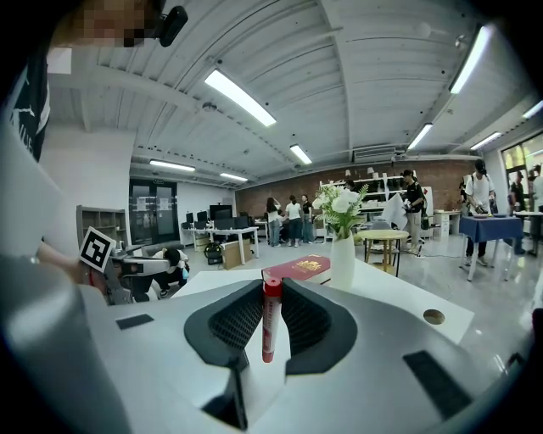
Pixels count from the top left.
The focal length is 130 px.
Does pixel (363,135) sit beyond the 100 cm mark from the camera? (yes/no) Yes.
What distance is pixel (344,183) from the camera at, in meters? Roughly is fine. 3.60 m.
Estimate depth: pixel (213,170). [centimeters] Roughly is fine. 394 cm.
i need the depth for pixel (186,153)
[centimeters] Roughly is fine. 292 cm.
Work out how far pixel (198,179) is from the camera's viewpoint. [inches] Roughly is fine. 180 in.
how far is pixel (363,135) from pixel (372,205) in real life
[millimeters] 1980 mm.
